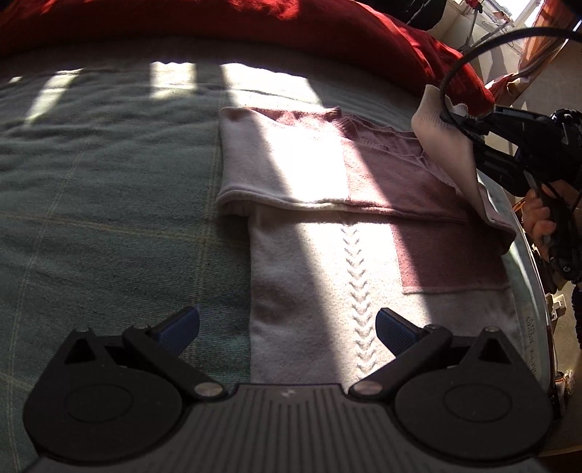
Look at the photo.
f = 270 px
The red duvet @ (255,21) vs the green checked blanket @ (108,174): is the first one nearer the camera?
A) Yes
B) No
B

Is it the spot at pixel (344,87) or the spot at pixel (260,276) that's closer to the camera?
A) the spot at pixel (260,276)
B) the spot at pixel (344,87)
A

If you measured straight from the red duvet @ (255,21) to the green checked blanket @ (108,174) with a ruler, what would you get?
A) 430mm
B) 202mm
A

Say the depth of the spot at pixel (492,238).
A) 1110mm
B) 643mm
C) 373mm
D) 1915mm
C

Next, the distance between the spot at pixel (467,150) and the spot at pixel (330,340).
A) 266mm
B) 91mm
C) 156mm
A

From this vantage point, how far off is the spot at pixel (262,242)?
A) 85mm
B) 372mm
C) 139mm
D) 228mm
D

